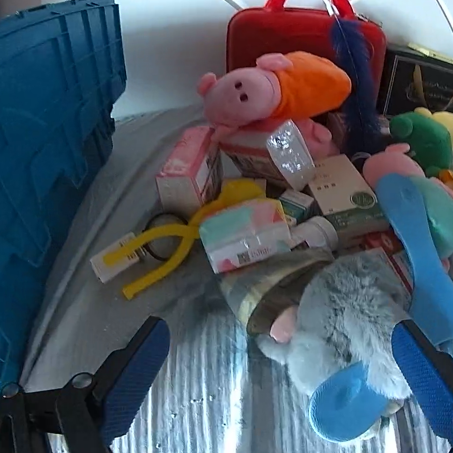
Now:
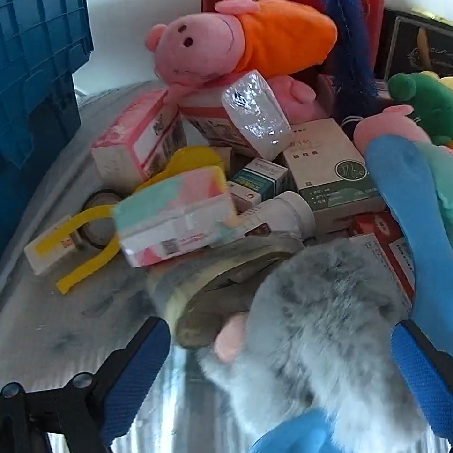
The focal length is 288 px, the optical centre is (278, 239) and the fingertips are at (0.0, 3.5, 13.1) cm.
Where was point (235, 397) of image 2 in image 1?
[291, 367]
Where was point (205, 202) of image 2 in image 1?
[271, 226]
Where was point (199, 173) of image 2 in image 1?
[265, 205]
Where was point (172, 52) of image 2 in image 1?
[228, 104]
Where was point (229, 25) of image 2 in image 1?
[270, 81]
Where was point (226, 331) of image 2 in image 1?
[280, 320]
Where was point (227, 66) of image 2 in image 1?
[266, 114]
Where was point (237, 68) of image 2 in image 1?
[273, 114]
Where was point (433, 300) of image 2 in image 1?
[426, 292]
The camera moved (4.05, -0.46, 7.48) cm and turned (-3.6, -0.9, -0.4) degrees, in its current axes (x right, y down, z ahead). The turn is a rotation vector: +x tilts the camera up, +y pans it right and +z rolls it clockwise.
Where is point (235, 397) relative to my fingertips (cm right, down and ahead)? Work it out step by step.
Match in image 1: (291, 367)
Lens distortion: too large to triangulate
Depth by eye ~ 15.2 cm
Right of the camera ~ -2.6 cm
Down from the camera ~ 9.4 cm
Offset = (right, down, depth) - fingertips = (-2.6, 9.4, 15.2) - (0.0, 3.5, 13.1) = (-2.6, 5.9, 2.1) cm
Would closing now pinch that exact spot? no
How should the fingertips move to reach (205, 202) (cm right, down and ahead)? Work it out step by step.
Match in image 1: (271, 226)
Lens distortion: small
Without the rotation = (271, 226) rotated by (3.6, 0.9, 0.4) degrees = (276, 208)
Disparity in x = 276 - 205 = 71 px
Pixels from centre = 276 - 278 = -2 px
Depth = (focal length * move right - pixels from centre * move ahead) / disparity = (288 * 4.05 - (-2) * 7.48) / 71 = (1166.4 - (-14.96)) / 71 = 1181.36 / 71 = 16.6 cm
Right of the camera = (x - centre x) * depth / focal length = (205 - 278) * 16.6 / 288 = -4.2 cm
Down from the camera = (y - centre y) * depth / focal length = (202 - 239) * 16.6 / 288 = -2.1 cm
Offset = (right, down, depth) - fingertips = (-4.2, -2.1, 16.6) - (0.0, 3.5, 13.1) = (-4.2, -5.6, 3.5) cm
Would closing now pinch that exact spot? no
